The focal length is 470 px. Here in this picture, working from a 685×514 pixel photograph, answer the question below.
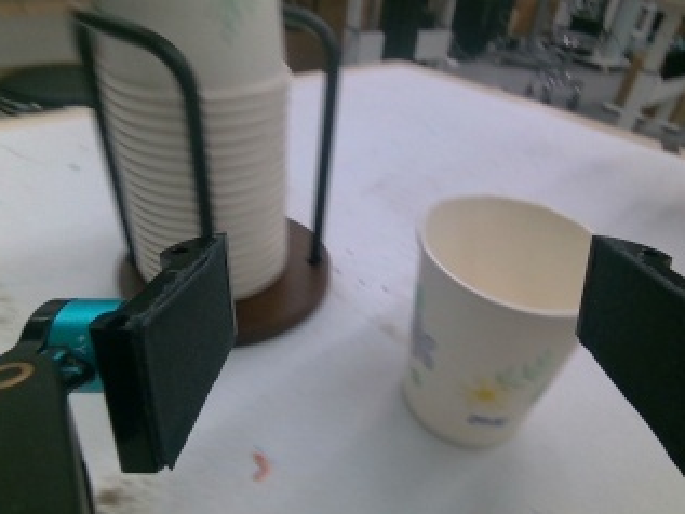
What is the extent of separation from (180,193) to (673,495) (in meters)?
0.228

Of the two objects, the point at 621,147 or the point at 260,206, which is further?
the point at 621,147

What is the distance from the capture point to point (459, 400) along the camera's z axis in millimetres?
170

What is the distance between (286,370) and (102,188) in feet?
0.656

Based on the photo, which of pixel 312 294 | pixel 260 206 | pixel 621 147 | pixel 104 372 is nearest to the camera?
pixel 104 372

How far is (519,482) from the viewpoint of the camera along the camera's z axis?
0.175m

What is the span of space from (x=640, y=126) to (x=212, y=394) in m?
3.303

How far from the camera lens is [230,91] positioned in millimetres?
170

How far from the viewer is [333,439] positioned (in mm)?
183

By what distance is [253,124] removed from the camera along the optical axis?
0.600 feet

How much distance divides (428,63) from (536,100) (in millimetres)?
829

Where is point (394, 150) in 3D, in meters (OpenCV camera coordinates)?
(0.048, -0.099, 0.430)

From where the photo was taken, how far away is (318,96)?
1.759ft

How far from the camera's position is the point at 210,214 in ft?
0.586

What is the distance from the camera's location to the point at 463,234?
191mm

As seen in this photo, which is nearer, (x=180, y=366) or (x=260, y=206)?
(x=180, y=366)

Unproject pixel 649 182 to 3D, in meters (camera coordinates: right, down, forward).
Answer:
(0.301, -0.073, 0.443)

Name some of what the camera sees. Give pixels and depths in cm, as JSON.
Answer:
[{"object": "cup", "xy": [495, 316], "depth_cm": 14.0}, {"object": "holder", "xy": [275, 294], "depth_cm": 23.2}]
